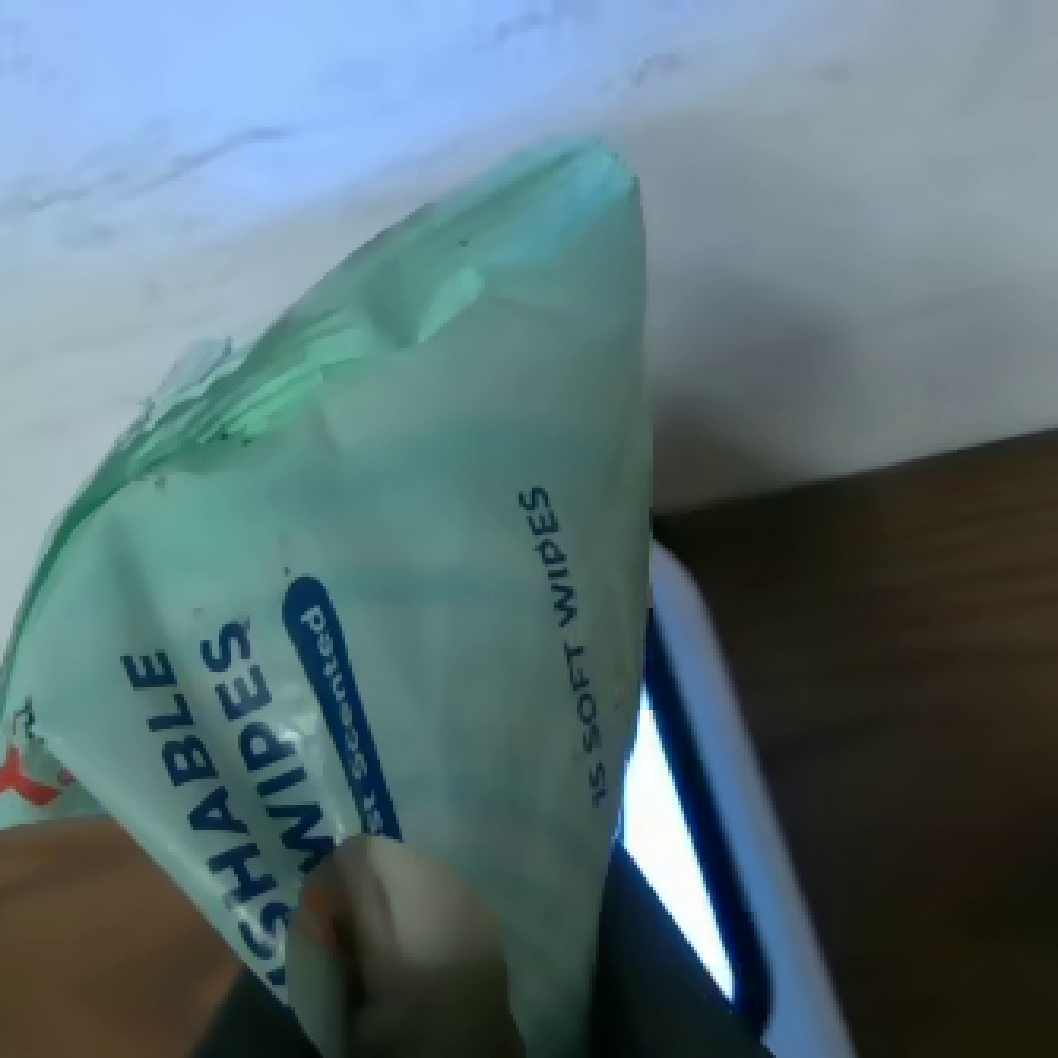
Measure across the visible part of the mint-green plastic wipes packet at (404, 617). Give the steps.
True size ≈ 4.8 cm
Edges: (34, 574), (641, 646)
Size in the image = √((641 - 34)² + (646 - 574)²) = 611 px
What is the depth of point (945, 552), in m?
0.249
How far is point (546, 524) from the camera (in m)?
0.080
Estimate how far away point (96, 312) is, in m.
0.207
